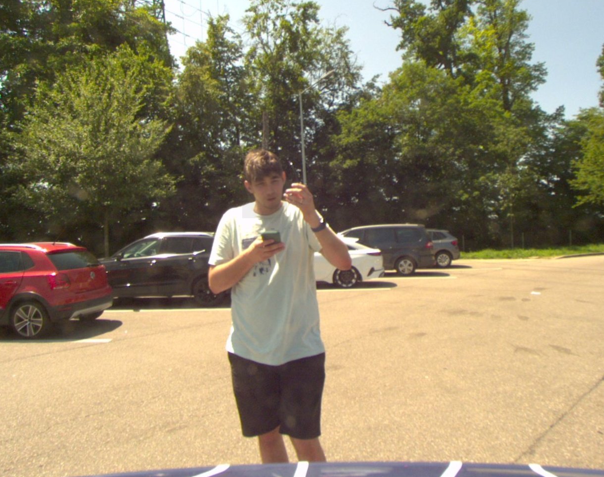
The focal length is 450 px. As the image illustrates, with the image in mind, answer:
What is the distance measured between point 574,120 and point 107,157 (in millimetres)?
42226

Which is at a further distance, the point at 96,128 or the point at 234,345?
the point at 96,128

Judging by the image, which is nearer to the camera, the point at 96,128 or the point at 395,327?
the point at 395,327

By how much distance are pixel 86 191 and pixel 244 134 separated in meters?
14.3

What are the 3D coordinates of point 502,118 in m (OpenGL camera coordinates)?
(13.76, 8.20, -30.81)

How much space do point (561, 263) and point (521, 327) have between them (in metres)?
14.0

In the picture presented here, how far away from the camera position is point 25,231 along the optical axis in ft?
66.8

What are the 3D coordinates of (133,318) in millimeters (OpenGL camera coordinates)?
(-3428, -1622, -9284)

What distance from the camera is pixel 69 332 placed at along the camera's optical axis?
8053 millimetres

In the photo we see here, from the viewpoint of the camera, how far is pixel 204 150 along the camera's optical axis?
83.0 feet

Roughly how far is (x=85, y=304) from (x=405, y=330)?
17.0 ft

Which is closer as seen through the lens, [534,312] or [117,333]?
[117,333]

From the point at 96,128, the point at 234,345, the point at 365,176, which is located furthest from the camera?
the point at 365,176

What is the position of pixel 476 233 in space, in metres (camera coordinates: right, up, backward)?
(12.94, 0.42, -33.24)

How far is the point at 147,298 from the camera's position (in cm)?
957

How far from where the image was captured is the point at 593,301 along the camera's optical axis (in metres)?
9.54

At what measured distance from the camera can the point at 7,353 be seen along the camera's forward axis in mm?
6700

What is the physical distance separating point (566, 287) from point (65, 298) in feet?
37.9

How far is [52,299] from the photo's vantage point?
267 inches

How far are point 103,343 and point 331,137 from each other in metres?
22.3

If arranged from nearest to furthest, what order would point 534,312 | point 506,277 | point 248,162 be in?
point 534,312
point 506,277
point 248,162

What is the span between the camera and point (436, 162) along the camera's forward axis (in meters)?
28.3

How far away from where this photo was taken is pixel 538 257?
21284 millimetres
